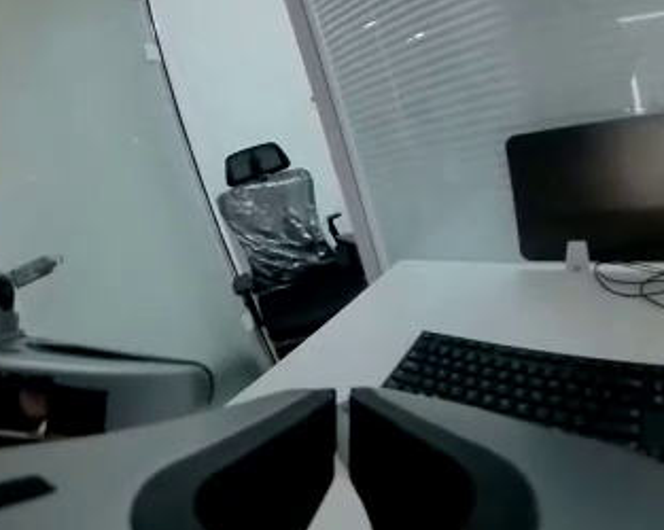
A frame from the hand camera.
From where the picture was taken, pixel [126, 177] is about 122.4 cm away.
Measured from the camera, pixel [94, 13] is 98.0 cm away.
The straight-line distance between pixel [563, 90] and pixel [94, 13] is 176.9 cm.
